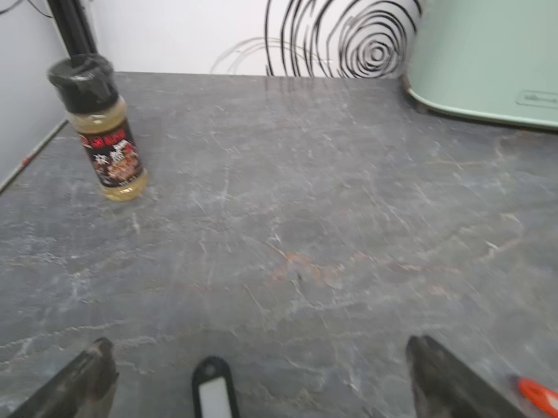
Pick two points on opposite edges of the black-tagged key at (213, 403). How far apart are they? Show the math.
Real span ≈ 2.2 cm
Opposite edges: (193, 406), (236, 401)
Span in pixels = √((236 − 193)² + (406 − 401)²) = 43 px
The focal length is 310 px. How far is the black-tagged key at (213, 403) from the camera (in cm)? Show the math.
Depth = focal length × real span ÷ span in pixels = 310 × 2.2 ÷ 43 = 15.9 cm
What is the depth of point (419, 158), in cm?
30.3
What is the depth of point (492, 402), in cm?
6.6
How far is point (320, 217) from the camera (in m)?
0.254
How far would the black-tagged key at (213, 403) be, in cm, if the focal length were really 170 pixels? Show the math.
Depth = focal length × real span ÷ span in pixels = 170 × 2.2 ÷ 43 = 8.7 cm
